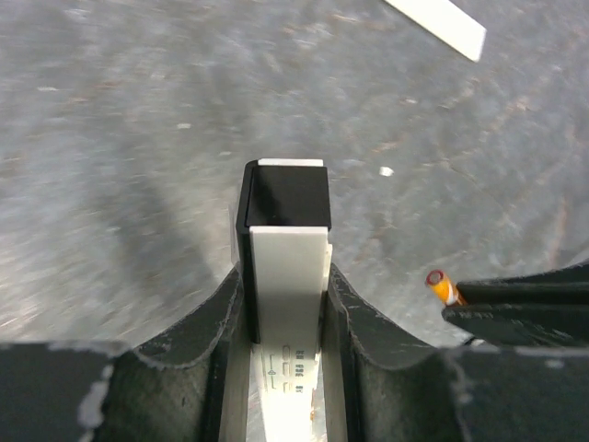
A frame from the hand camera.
- Could you check which is nearer to the camera, point <317, 277> or point <214, 413>? Format: JSON
- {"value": "point <214, 413>"}
- Verify: point <389, 215> has smaller depth from the camera than point <43, 145>. Format: JSON
- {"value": false}
- Figure out the depth difference between point <422, 298> and the closer point <325, 309>
I need it in mm. Roughly is fine. Format: JSON
- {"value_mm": 176}
